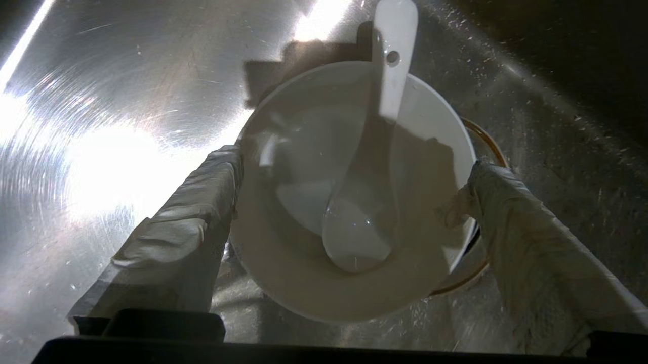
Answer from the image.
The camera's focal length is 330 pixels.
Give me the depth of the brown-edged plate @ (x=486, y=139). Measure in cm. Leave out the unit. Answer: 22.0
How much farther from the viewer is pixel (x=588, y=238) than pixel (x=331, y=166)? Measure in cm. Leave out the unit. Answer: 3.6
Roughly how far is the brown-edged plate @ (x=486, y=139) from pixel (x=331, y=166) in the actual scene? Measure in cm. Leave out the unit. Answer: 11.0
